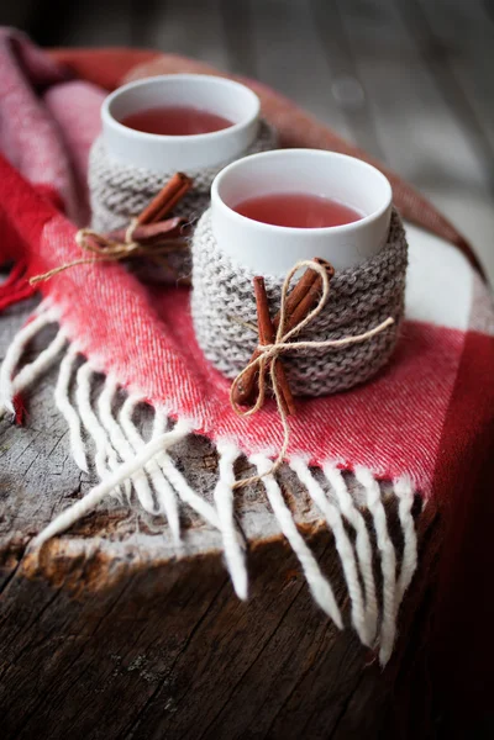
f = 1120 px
the depth at point (x=336, y=545)? Answer: 0.458 metres
Compute the depth of the cinnamon stick bundle @ (x=293, y=318) in camera coordinates. Answer: 0.468 metres
Camera-to-white fringe @ (x=384, y=561) range? Answer: 0.460 metres
Work out how far the jute string knot @ (x=289, y=347) is from the camera's viewpoint. Answer: 0.464 metres
